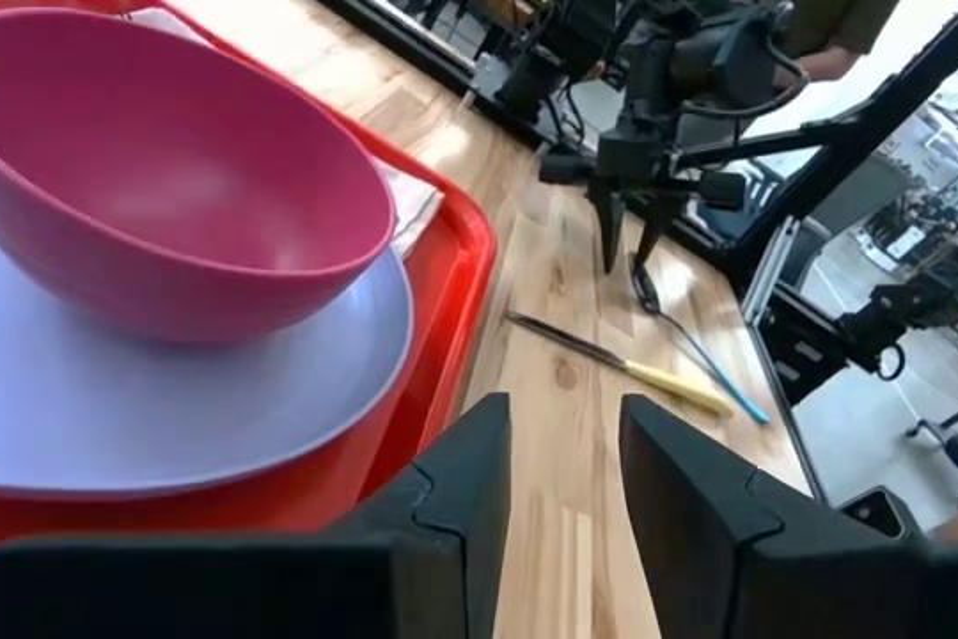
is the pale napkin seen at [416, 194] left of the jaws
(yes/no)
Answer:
yes
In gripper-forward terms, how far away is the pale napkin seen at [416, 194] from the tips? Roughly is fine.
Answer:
36 cm
